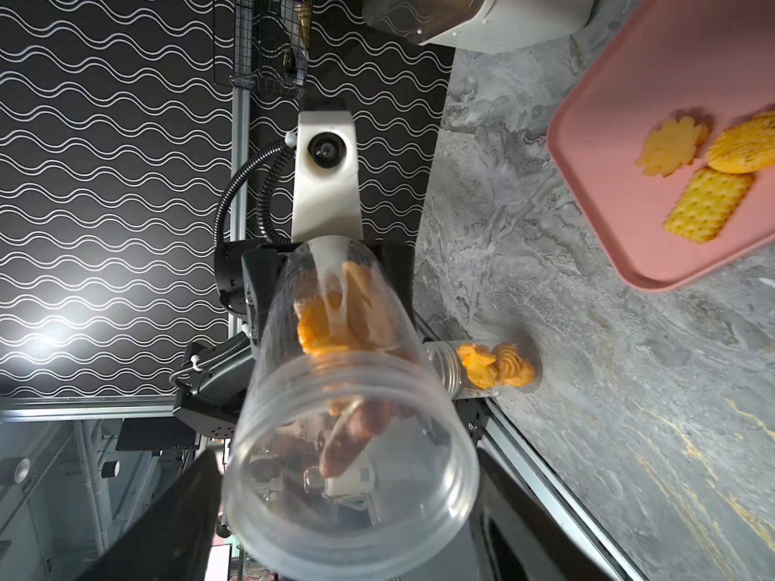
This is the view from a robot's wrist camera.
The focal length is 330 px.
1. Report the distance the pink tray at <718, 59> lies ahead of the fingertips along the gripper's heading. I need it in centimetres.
22.6 centimetres
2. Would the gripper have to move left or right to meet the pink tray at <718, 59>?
right
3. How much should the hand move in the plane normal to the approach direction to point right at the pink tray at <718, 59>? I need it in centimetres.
right 27.7 centimetres, up 12.0 centimetres
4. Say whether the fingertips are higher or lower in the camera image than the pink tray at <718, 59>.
lower
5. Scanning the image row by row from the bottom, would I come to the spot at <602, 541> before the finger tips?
yes
